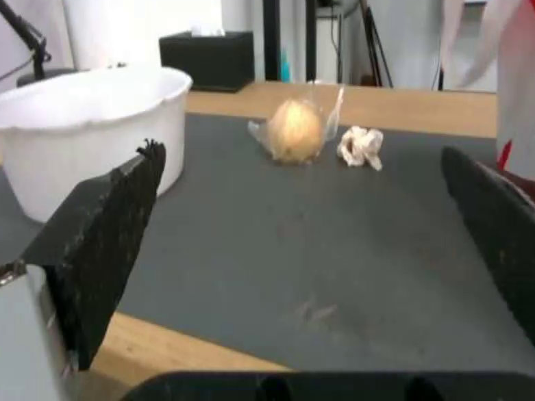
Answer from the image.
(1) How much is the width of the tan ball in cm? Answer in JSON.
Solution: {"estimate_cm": 7.6}
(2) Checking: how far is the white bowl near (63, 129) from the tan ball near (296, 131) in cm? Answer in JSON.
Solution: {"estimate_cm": 26.2}
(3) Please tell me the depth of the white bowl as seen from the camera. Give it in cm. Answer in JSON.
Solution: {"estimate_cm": 30.4}
